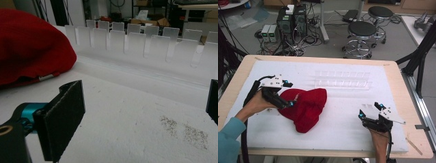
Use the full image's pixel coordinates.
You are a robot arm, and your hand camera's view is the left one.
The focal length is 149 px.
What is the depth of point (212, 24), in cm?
164.6
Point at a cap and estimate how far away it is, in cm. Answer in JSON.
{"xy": [22, 48], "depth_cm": 20.5}
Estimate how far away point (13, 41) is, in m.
0.195
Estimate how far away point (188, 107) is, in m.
0.187
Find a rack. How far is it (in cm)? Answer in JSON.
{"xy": [149, 51], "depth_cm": 24.1}
